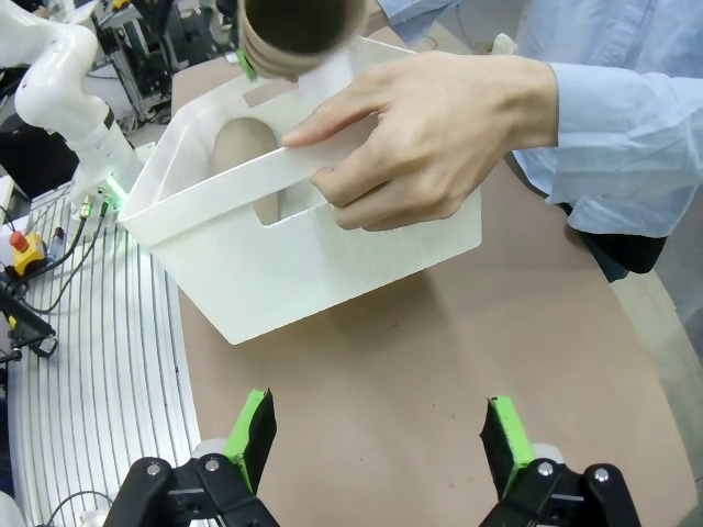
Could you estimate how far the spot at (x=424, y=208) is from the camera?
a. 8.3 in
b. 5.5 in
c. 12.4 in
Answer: a
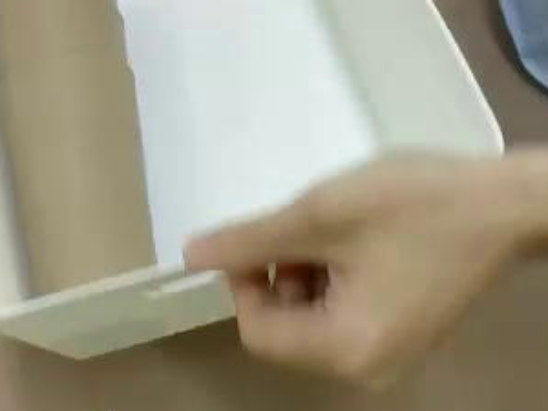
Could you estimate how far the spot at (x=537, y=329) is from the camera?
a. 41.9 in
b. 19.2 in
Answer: b
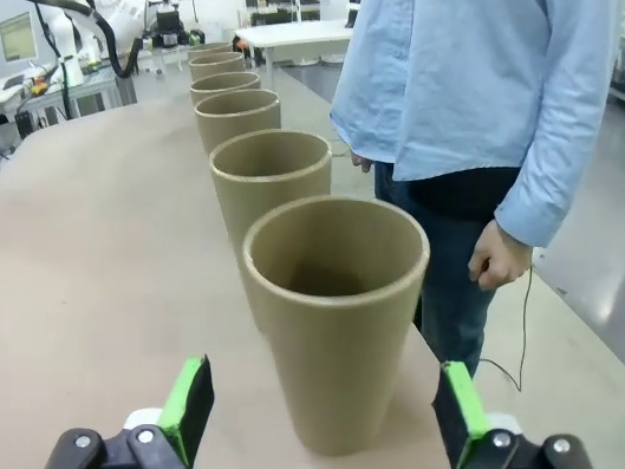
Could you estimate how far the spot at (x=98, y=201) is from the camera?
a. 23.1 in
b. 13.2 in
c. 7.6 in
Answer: a
